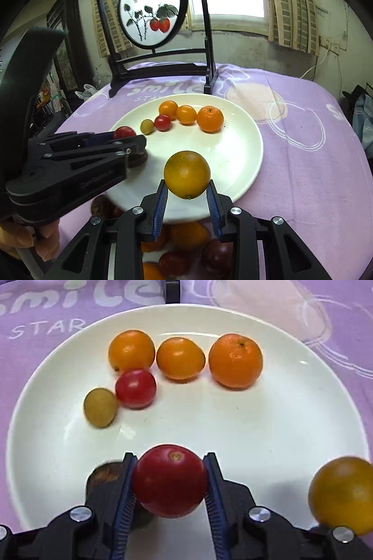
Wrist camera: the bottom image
the small yellow-green fruit near (100, 408) span across ... 1.0 inches
sensor-to-white plate near (264, 440) distance ... 8.0 inches
